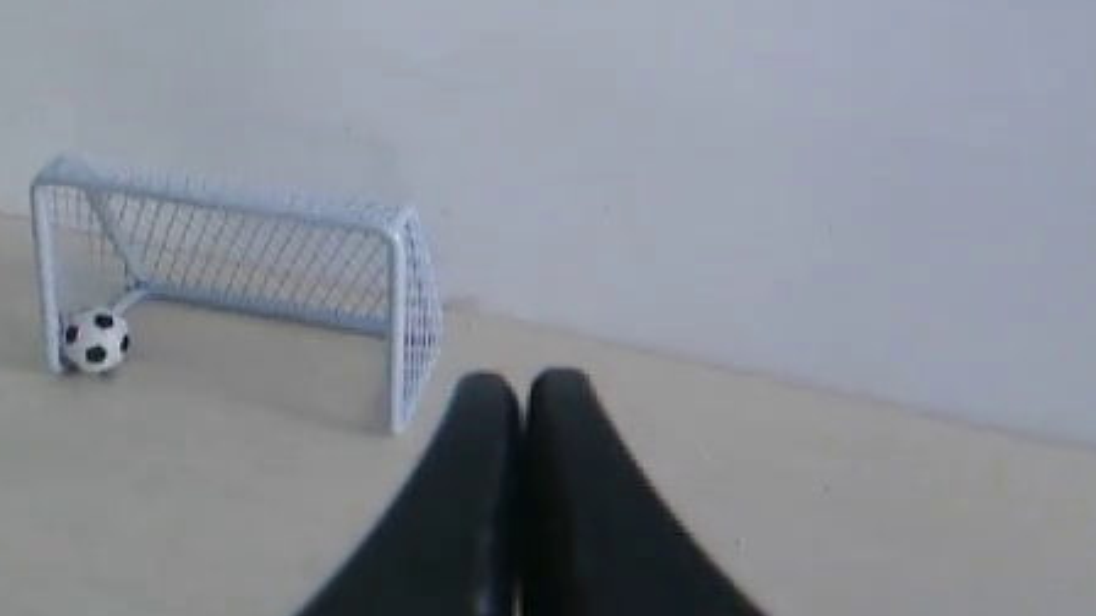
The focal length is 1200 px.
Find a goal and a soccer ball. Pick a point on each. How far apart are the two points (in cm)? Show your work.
Goal: pixel (123, 235), depth ≈ 71.5 cm
Soccer ball: pixel (94, 343), depth ≈ 66.5 cm
Difference in the image plane ≈ 5.5 cm
Depth difference = 71.5 − 66.5 = 5.0 cm
Distance = √(difference in the image plane² + depth difference²) = √(5.5² + 5.0²) = 7.4 cm
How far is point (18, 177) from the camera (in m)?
0.816
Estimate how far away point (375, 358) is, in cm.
69.9
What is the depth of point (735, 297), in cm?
68.9
